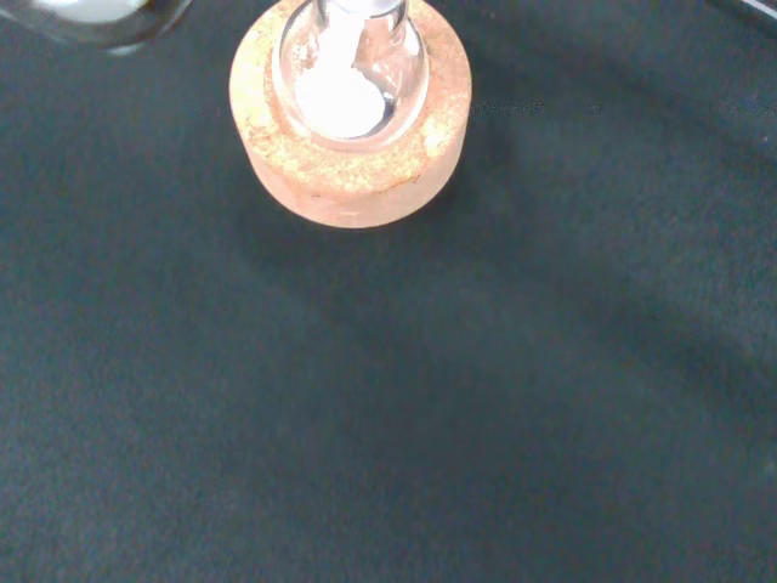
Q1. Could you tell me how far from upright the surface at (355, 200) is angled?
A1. Roughly 2°

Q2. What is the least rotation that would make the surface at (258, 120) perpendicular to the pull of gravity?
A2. Roughly 15°

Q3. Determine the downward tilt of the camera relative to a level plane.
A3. Roughly 73°

